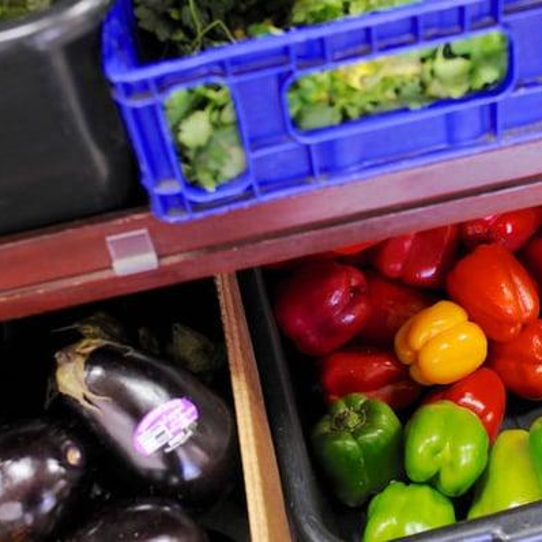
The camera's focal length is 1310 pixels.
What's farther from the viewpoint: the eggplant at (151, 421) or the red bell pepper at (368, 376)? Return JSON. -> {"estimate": "red bell pepper"}
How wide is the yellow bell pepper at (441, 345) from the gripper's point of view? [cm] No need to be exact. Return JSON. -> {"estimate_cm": 8}
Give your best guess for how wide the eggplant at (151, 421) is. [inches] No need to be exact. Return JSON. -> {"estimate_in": 4}
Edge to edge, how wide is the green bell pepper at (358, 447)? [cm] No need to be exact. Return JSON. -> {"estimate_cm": 8}
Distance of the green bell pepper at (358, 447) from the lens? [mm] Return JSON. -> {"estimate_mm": 1181}
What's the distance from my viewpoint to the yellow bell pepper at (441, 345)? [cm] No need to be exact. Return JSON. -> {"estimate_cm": 124}
